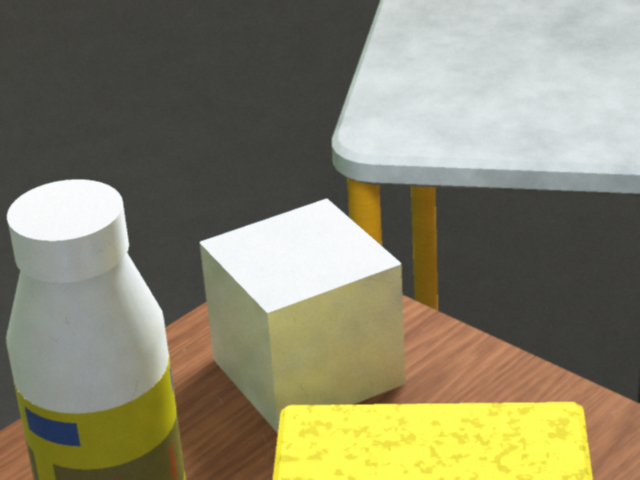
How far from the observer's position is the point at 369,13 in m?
2.71

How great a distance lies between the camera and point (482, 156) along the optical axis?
136.6 cm

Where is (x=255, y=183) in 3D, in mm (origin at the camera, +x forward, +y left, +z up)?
(2258, 91, 79)

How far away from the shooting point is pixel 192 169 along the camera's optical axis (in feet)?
7.55

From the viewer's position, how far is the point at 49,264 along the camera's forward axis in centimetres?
41.2

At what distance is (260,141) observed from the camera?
2.36 meters

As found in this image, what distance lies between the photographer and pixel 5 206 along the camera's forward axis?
2.25m

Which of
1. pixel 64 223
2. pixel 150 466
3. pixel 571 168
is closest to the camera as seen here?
pixel 64 223

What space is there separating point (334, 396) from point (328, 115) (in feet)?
6.21

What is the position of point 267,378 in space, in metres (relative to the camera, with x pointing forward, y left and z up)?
(0.526, 0.017, -0.045)

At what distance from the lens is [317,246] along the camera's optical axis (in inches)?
21.17

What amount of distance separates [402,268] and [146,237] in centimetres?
35.4

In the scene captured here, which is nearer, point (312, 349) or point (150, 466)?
point (150, 466)

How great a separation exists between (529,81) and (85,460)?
42.91 inches

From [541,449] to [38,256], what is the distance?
0.534 feet

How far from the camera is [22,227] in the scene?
413mm

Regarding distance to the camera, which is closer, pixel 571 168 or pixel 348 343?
pixel 348 343
